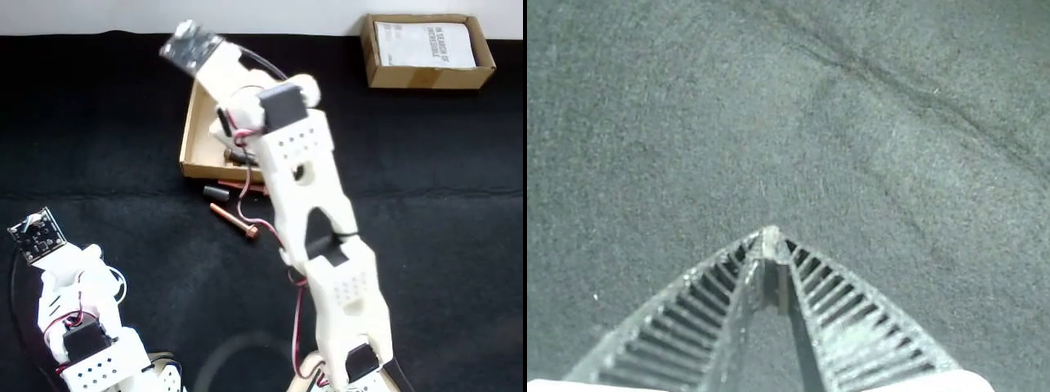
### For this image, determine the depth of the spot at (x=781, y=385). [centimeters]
16.7 cm.

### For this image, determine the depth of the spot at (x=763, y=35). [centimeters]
24.6 cm.

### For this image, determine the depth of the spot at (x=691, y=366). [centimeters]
9.0 cm.

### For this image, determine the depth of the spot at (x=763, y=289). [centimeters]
12.4 cm.

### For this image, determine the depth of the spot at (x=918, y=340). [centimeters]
9.3 cm.

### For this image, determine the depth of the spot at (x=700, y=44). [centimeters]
24.1 cm.

